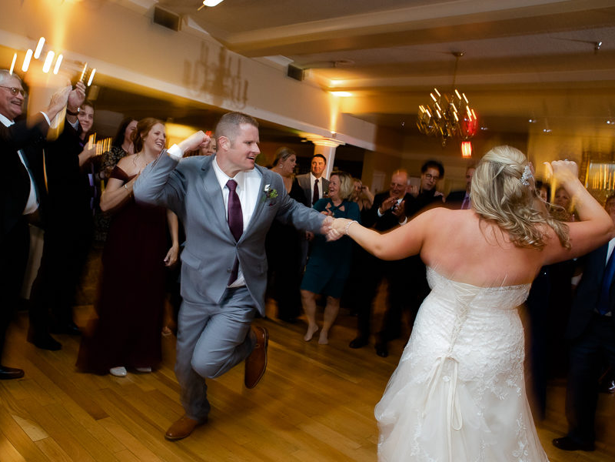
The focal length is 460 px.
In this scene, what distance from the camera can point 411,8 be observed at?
492 cm

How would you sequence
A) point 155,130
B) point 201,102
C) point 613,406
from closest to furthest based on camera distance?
point 155,130
point 613,406
point 201,102

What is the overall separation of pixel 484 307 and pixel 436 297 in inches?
7.1

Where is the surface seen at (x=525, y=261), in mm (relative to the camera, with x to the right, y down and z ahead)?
(784, 109, 1648)

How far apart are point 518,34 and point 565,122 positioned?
10.4ft

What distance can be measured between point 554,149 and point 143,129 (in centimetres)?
760

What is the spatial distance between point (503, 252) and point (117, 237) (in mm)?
2250

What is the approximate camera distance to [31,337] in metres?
3.25

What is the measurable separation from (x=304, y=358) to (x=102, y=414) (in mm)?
1641

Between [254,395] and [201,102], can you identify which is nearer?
[254,395]

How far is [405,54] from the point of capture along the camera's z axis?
6.51 metres

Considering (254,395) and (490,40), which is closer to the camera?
(254,395)

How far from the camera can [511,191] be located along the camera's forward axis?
161 centimetres

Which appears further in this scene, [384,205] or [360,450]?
[384,205]

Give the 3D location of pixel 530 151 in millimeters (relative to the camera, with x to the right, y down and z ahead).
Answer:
(4213, -1505, 8673)

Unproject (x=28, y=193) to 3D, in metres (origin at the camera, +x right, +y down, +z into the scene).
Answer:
(-1.55, -0.21, 2.55)

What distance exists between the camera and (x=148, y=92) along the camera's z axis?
6.32m

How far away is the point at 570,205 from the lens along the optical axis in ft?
11.9

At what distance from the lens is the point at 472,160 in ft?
33.4

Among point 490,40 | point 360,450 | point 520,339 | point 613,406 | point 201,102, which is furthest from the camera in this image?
point 201,102

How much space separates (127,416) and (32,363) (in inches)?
37.4

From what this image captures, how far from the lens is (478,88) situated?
23.4 ft

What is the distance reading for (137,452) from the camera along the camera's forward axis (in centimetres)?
215
